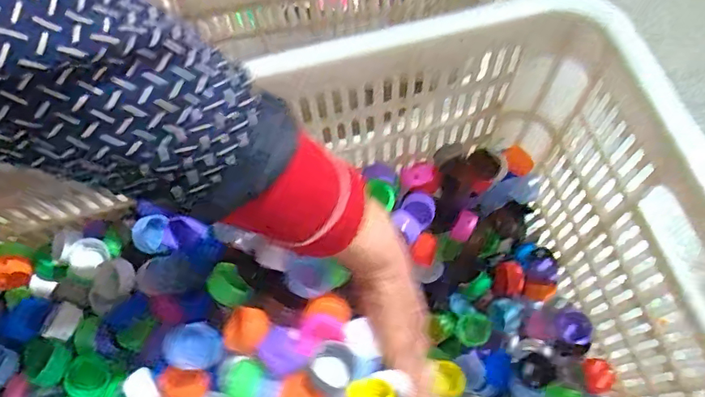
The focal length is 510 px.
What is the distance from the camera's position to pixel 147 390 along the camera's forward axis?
1.257 feet

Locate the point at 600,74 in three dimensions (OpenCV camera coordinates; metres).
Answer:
(0.180, -0.090, 0.370)

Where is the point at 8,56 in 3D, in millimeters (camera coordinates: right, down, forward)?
(-124, -51, 184)

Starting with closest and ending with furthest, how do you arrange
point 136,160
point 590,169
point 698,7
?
point 136,160
point 590,169
point 698,7

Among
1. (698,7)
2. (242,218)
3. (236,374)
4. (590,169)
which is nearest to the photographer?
(242,218)

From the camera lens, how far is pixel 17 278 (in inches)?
18.05

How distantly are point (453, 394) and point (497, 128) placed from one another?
258 mm

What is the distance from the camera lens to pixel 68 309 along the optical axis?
427mm

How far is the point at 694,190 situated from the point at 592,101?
101 millimetres

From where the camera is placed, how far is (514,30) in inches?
14.77

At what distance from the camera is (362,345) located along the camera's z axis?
1.243 feet

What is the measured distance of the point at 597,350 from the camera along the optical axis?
0.485m

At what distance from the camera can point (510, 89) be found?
458 mm

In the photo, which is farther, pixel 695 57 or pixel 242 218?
pixel 695 57

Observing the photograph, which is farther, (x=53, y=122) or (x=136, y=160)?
(x=136, y=160)

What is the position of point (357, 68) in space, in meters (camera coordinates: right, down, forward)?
(0.004, -0.095, 0.372)

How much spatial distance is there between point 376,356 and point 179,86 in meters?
0.241

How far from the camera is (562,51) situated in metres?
0.398

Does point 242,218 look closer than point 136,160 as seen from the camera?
No

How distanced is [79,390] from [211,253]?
14.4cm

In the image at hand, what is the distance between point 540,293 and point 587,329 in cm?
5.5

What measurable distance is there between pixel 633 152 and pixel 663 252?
0.073 meters

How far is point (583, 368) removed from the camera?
1.575ft
